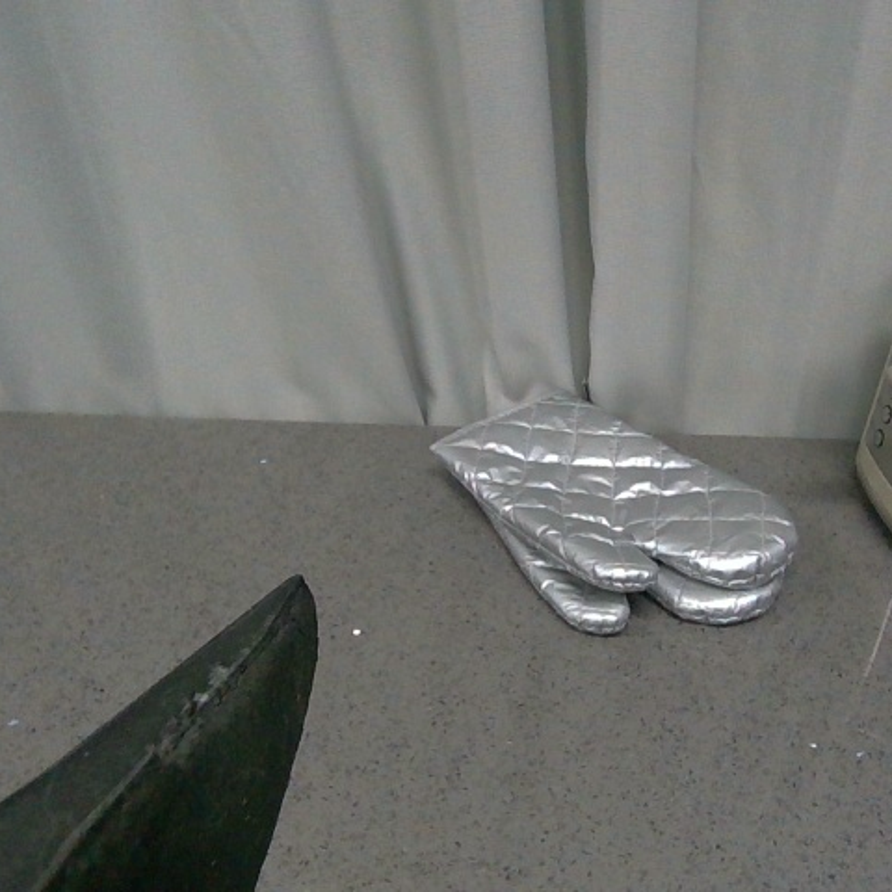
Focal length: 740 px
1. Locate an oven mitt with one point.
(623, 523)
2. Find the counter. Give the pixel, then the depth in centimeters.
(439, 727), 41.6cm
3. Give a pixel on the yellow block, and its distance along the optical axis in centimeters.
Not visible.
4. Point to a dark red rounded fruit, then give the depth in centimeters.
Can't see any dark red rounded fruit.
